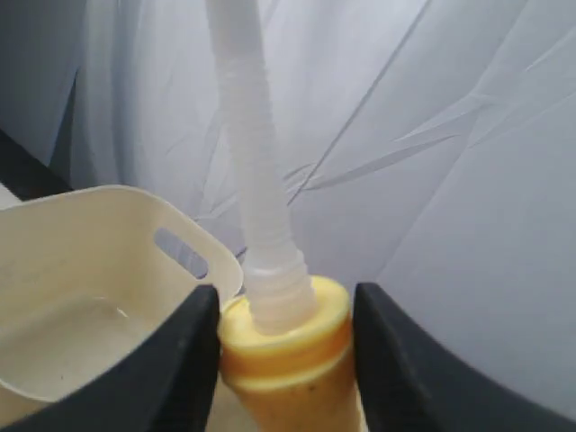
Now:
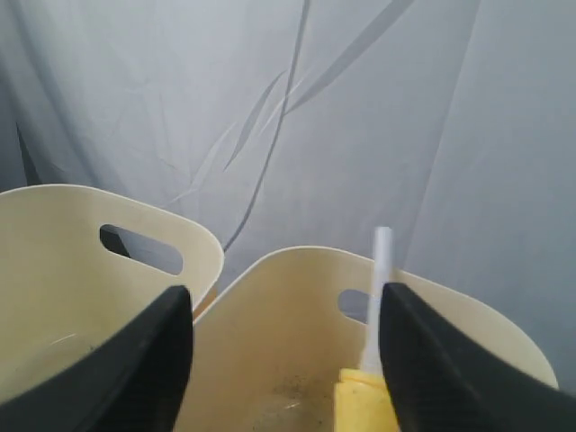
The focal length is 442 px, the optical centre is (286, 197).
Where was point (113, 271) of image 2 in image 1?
[153, 262]
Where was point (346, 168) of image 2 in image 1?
[331, 244]
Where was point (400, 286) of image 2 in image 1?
on the gripper
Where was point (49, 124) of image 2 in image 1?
[103, 120]
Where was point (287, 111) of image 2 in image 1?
[304, 189]
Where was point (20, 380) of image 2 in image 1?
[62, 316]
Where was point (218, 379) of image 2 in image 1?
hidden
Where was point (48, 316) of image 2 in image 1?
[94, 278]
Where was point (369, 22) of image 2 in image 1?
[378, 157]
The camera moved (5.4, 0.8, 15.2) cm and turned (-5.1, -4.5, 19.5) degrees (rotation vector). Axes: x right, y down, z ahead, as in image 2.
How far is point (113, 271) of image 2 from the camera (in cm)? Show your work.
Same point in image 1: (153, 262)
Lens distortion: small
With the camera's turn undone = (153, 262) rotated by (5.1, 4.5, -19.5) degrees = (213, 256)
Disparity in x = 213 − 113 = 100 px
Pixels from centre = 213 − 286 = -73 px
Depth = (focal length × move right − pixels from centre × move ahead) ÷ disparity = (442 × 5.4 − (-73) × 15.2) ÷ 100 = (2386.8 − (-1109.6)) ÷ 100 = 3496.4 ÷ 100 = 35.0 cm
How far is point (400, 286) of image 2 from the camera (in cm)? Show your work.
Same point in image 1: it moves with the camera, so can't triangulate
Depth by eye ≈ 11.3 cm
